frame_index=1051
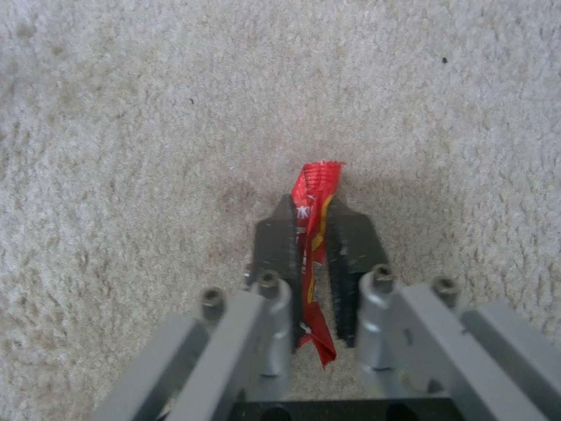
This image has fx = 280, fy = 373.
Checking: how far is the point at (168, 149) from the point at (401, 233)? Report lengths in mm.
Approximately 126 mm.
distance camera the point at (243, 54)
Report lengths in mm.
Approximately 143 mm.
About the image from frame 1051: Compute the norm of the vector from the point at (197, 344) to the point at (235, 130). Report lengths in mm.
Approximately 90 mm.
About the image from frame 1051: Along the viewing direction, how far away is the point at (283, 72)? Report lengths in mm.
Approximately 143 mm.
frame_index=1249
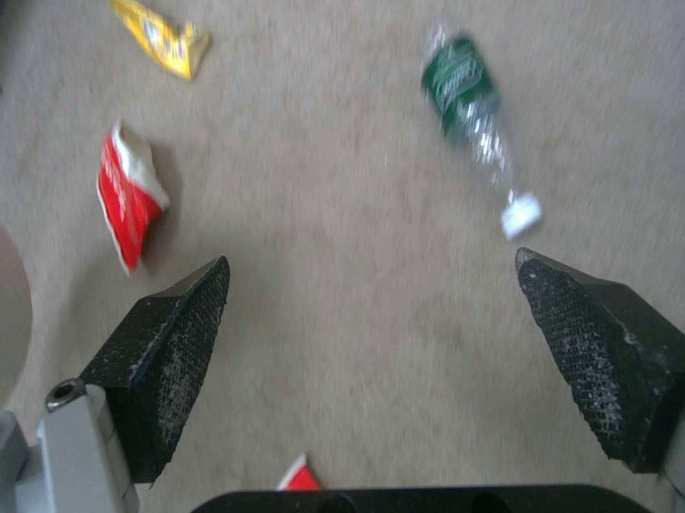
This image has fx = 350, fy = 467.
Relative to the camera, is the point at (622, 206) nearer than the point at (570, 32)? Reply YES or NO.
YES.
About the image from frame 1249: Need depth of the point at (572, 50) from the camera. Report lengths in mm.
Approximately 305 mm.
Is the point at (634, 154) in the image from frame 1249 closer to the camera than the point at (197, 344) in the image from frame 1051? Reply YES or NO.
NO.
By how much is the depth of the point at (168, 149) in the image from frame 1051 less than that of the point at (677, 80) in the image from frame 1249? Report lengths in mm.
132 mm.
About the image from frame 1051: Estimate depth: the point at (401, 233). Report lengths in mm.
Approximately 148 mm.
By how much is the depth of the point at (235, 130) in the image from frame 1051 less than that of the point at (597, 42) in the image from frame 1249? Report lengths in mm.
156 mm.
